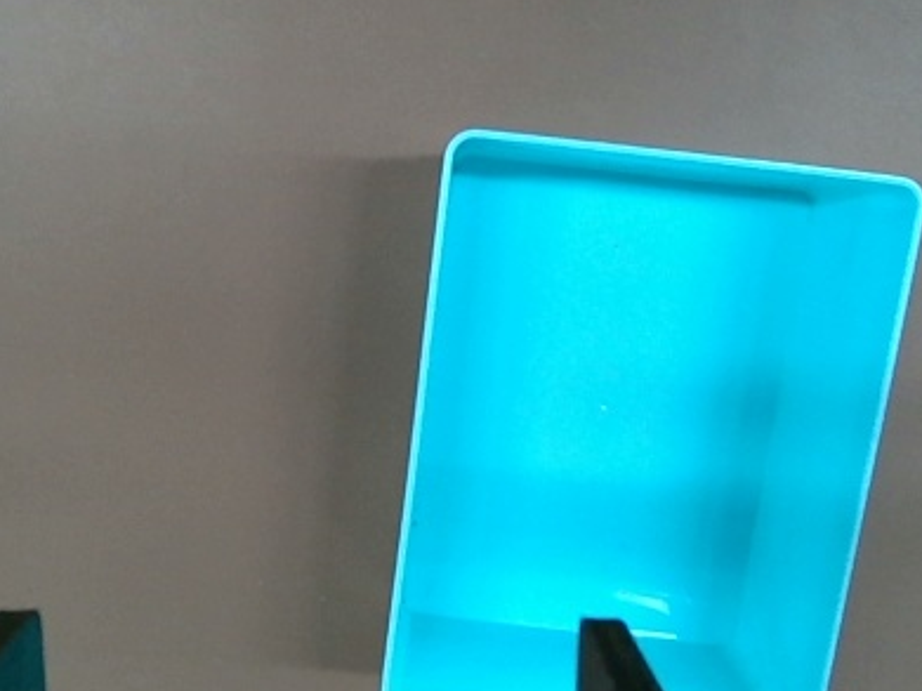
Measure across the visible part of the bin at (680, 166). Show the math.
Real size ~ 25.8 cm
Edges: (413, 420), (872, 474)
Apparent size = sqrt((872 - 413)**2 + (474 - 420)**2) = 462 px
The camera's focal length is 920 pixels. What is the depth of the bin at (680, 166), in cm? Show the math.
Depth = focal length * real size / apparent size = 920 * 25.8 / 462 = 51.4 cm
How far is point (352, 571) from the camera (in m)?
0.59
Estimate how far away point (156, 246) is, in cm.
56.7
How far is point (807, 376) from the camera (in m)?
0.53
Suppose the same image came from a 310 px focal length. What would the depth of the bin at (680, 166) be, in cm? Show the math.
Depth = focal length * real size / apparent size = 310 * 25.8 / 462 = 17.3 cm
